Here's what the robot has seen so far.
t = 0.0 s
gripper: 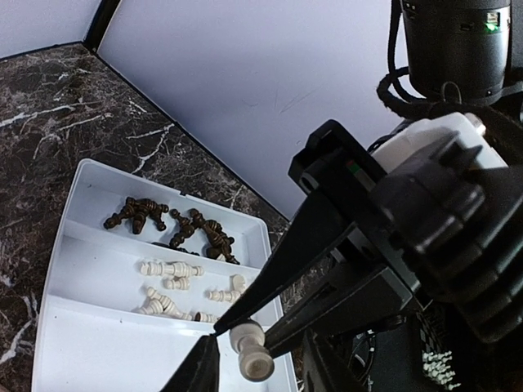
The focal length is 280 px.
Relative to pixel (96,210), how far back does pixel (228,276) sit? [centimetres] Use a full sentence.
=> Pixel (228,276) sits deeper in the scene than pixel (96,210), by 7 centimetres.
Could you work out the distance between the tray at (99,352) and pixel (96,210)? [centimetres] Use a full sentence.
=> Taking depth into account, the tray at (99,352) and pixel (96,210) are 16 centimetres apart.
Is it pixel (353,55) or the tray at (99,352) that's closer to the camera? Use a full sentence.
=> In the comparison between pixel (353,55) and the tray at (99,352), the closer to the camera is the tray at (99,352).
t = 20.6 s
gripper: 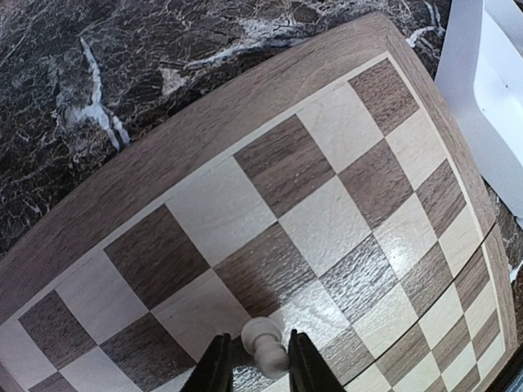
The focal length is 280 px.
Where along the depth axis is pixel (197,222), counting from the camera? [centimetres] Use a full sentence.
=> In this image, the depth of pixel (197,222) is roughly 10 centimetres.
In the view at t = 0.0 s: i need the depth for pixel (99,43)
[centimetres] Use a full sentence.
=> Measured from the camera, pixel (99,43) is 52 centimetres away.
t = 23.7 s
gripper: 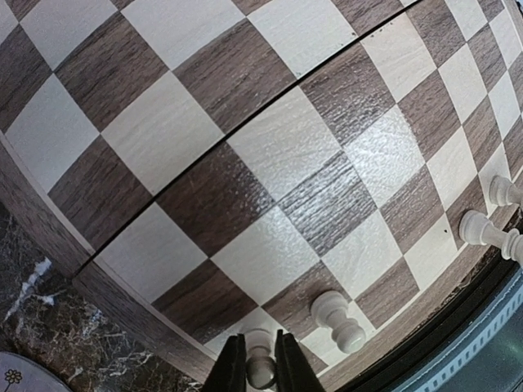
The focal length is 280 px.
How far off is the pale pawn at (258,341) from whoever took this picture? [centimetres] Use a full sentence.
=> Relative to the camera, the pale pawn at (258,341) sits at a depth of 8 centimetres.
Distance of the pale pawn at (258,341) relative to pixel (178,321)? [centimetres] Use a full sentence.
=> Pixel (178,321) and the pale pawn at (258,341) sit about 4 centimetres from each other.
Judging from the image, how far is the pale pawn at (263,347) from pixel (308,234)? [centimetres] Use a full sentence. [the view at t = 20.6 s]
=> Measured in 3D, the distance from the pale pawn at (263,347) to pixel (308,234) is 5 centimetres.
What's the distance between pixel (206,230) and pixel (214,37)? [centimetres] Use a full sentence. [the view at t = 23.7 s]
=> In the real scene, pixel (206,230) and pixel (214,37) are separated by 6 centimetres, point to point.
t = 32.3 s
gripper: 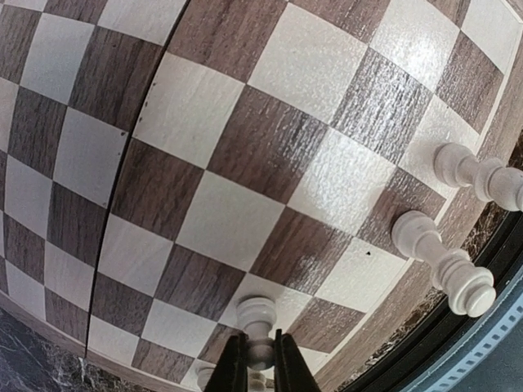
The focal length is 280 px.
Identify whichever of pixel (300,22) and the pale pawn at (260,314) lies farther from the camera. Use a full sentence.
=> Checking pixel (300,22) against the pale pawn at (260,314), the farther from the camera turns out to be the pale pawn at (260,314).
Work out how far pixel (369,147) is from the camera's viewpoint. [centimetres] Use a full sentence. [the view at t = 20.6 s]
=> The estimated depth of pixel (369,147) from the camera is 11 centimetres.
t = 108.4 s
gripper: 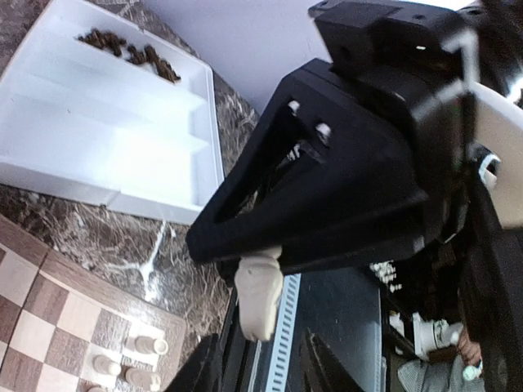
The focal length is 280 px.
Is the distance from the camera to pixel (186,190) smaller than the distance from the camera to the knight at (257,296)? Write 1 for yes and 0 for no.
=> 0
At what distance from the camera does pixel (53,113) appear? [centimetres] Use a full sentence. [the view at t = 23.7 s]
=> From where the picture was taken, pixel (53,113) is about 8 centimetres away.
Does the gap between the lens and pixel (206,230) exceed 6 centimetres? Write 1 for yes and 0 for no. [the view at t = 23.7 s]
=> 1
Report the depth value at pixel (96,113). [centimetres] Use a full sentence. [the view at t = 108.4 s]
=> Pixel (96,113) lies at roughly 28 centimetres from the camera.
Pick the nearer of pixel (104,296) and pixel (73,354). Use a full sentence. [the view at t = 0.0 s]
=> Between pixel (73,354) and pixel (104,296), the nearer to the camera turns out to be pixel (73,354).
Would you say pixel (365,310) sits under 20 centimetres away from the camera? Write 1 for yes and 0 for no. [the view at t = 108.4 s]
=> 0
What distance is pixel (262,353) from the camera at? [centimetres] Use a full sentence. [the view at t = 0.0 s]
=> Measured from the camera, pixel (262,353) is 9 centimetres away.
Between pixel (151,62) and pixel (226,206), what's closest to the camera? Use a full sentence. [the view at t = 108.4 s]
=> Measured from the camera, the closer of pixel (151,62) and pixel (226,206) is pixel (226,206).
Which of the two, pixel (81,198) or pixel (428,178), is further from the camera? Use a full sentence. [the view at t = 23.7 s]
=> Out of pixel (81,198) and pixel (428,178), the one further from the camera is pixel (428,178).
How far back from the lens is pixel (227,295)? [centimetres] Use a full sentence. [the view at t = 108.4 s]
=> The distance from the camera to pixel (227,295) is 33 centimetres.
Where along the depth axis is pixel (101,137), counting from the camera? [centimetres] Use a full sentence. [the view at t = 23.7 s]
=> The estimated depth of pixel (101,137) from the camera is 8 centimetres.
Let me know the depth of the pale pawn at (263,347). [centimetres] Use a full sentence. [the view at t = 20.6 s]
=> The range from the camera to the pale pawn at (263,347) is 9 centimetres.
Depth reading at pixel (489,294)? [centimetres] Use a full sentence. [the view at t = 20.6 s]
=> The camera depth at pixel (489,294) is 13 centimetres.
